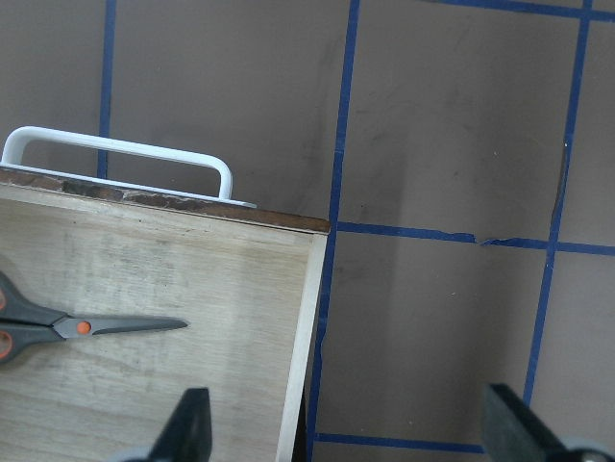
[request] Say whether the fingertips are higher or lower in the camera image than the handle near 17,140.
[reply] lower
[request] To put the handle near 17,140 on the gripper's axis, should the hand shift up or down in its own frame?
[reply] up
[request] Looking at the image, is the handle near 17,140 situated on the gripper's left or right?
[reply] left
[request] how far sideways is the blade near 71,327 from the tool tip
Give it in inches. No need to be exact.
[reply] 8 inches to the left
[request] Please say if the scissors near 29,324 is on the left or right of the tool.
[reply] left
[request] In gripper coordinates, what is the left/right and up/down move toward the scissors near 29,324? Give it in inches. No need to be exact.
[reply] 9 inches to the left, 1 inch down
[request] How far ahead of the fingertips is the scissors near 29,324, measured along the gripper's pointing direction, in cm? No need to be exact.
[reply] around 17 centimeters
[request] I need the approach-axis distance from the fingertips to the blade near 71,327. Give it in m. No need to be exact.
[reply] around 0.18 meters
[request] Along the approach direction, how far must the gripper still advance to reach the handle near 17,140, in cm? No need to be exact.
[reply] around 18 centimeters
